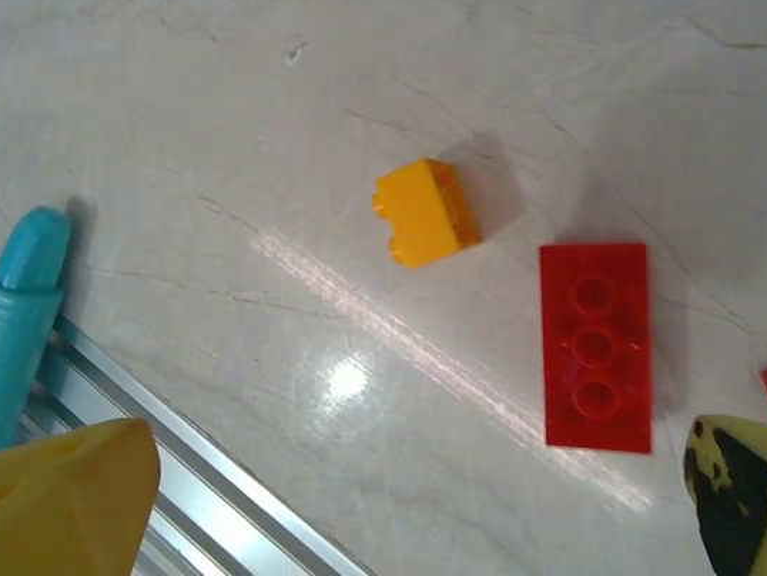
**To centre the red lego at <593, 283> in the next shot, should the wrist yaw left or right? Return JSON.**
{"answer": "right"}

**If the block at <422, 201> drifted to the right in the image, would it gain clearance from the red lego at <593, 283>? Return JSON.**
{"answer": "no"}

